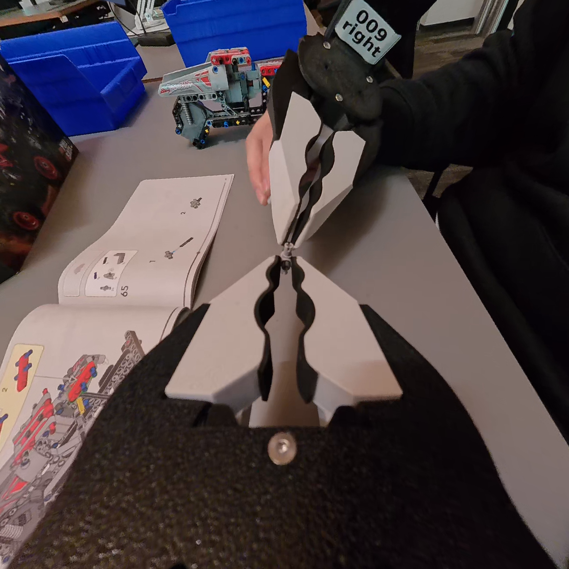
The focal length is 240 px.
How much farther away does pixel (139, 318) sit than pixel (495, 545)? No need to be exact. Use a full sentence.
From the camera, pixel (139, 318) is more distant than pixel (495, 545) by 0.14 m.
So how far away from us is pixel (479, 386) in this picture? No need to be exact. Use a full sentence.
The range from the camera to pixel (479, 386) is 0.15 m.
how far between pixel (495, 545) and pixel (479, 386)
No need to be exact. Use a full sentence.
The vector from pixel (495, 545) to pixel (479, 386) has a length of 0.14 m.
